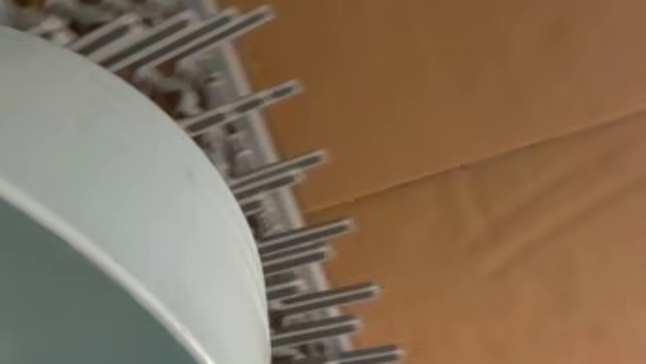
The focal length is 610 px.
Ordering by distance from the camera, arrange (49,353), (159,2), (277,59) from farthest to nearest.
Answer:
(277,59), (159,2), (49,353)

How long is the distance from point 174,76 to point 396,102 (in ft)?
0.677

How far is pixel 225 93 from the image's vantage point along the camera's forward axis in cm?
48.3

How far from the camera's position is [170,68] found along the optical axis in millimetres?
436

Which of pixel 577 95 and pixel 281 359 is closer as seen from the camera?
pixel 281 359

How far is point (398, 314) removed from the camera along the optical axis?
1.997ft

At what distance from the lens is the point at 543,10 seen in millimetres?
496

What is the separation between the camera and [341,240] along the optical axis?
0.603 metres

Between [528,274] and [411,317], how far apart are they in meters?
0.117

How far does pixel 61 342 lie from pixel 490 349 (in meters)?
0.517

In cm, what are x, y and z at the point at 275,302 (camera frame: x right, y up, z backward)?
(-3.7, -9.4, -47.0)

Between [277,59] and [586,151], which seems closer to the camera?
[586,151]

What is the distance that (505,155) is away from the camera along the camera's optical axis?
0.536 meters

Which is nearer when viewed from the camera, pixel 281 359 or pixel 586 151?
pixel 281 359

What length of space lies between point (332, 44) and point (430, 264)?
0.222 m

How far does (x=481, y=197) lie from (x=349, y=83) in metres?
0.153

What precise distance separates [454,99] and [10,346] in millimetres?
447

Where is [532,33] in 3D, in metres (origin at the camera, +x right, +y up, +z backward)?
(0.162, 0.116, -0.502)

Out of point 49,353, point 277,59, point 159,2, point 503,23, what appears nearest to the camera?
point 49,353

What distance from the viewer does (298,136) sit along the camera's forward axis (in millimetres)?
585

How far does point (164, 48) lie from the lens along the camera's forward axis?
0.386 m

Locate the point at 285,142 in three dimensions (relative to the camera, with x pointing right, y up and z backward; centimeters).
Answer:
(-3.8, 3.8, -59.0)

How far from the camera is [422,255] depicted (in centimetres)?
58.4
